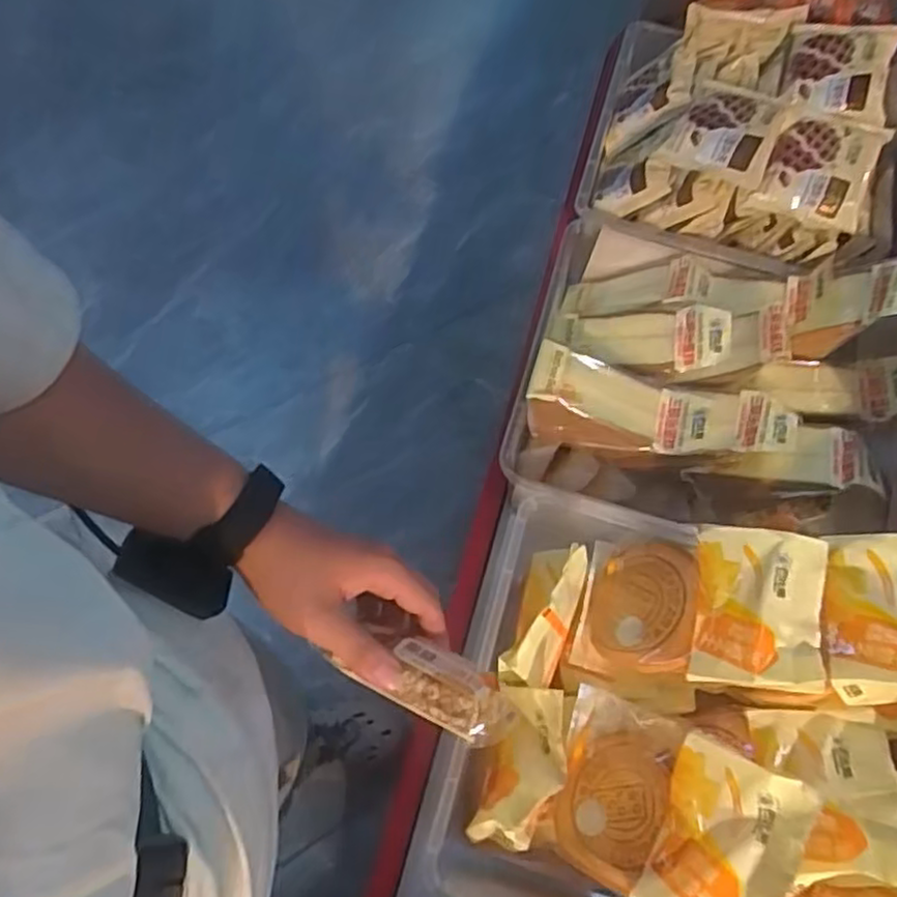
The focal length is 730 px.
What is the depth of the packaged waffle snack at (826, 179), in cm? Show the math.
Edge pixels: (743, 190), (861, 222)
Real size ≈ 11.6 cm
Size in the image = sqrt((861 - 743)^2 + (222 - 190)^2) = 122 px
Depth = focal length * real size / size in the image = 730 * 11.6 / 122 = 69.4 cm
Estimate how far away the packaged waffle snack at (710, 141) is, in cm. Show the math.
Edge pixels: (674, 123), (769, 158)
Real size ≈ 9.7 cm
Size in the image = sqrt((769 - 674)^2 + (158 - 123)^2) = 101 px
Depth = focal length * real size / size in the image = 730 * 9.7 / 101 = 70.1 cm
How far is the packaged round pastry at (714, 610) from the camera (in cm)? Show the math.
Edge pixels: (583, 596), (820, 615)
Real size ≈ 17.3 cm
Size in the image = sqrt((820 - 583)^2 + (615 - 596)^2) = 238 px
Depth = focal length * real size / size in the image = 730 * 17.3 / 238 = 53.1 cm
